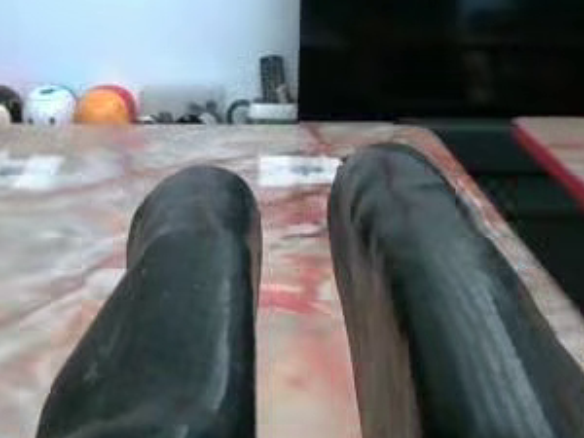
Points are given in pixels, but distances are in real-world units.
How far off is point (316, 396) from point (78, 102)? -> Best guess: 3.9 ft.
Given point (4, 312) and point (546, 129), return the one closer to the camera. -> Closer: point (4, 312)
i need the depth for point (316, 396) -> Somewhere near 1.3 ft.
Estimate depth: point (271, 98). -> Maybe 4.9 ft.
